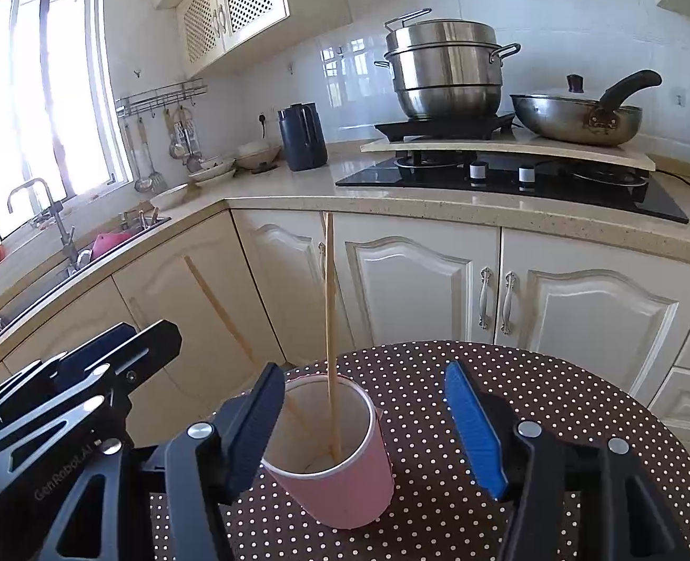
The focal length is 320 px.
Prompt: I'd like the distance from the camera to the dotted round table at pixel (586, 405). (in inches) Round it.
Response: Approximately 9 in.

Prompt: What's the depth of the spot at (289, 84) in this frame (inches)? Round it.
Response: Approximately 51 in.

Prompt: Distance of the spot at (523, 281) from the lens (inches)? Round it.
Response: Approximately 21 in.

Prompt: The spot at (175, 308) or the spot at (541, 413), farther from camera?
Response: The spot at (175, 308).

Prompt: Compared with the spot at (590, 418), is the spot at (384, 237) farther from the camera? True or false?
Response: True.

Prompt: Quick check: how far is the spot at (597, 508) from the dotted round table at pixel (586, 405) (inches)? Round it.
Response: Approximately 11 in.

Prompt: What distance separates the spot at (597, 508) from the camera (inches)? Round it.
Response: Approximately 2 in.

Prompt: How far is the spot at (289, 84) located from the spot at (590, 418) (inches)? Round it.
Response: Approximately 62 in.

